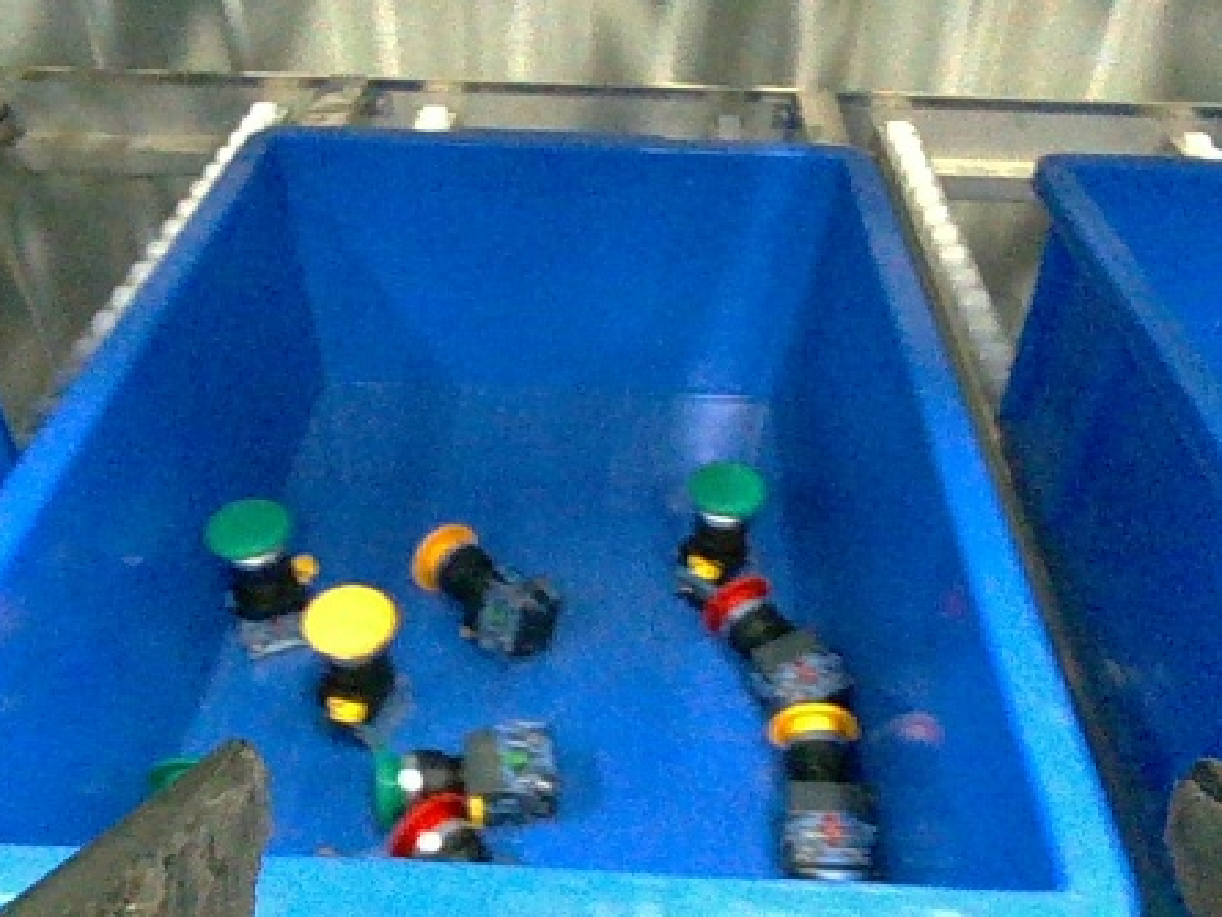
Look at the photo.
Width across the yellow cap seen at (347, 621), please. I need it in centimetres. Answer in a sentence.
The yellow cap seen at (347, 621) is approximately 4.2 centimetres in width.
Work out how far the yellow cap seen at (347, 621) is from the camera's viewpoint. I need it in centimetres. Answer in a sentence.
The depth of the yellow cap seen at (347, 621) is 49.8 centimetres.
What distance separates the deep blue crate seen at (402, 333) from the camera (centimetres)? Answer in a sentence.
The deep blue crate seen at (402, 333) has a depth from the camera of 74.7 centimetres.
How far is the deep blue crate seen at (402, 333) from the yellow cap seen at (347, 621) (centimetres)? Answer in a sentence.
The deep blue crate seen at (402, 333) and the yellow cap seen at (347, 621) sit about 30.7 centimetres from each other.
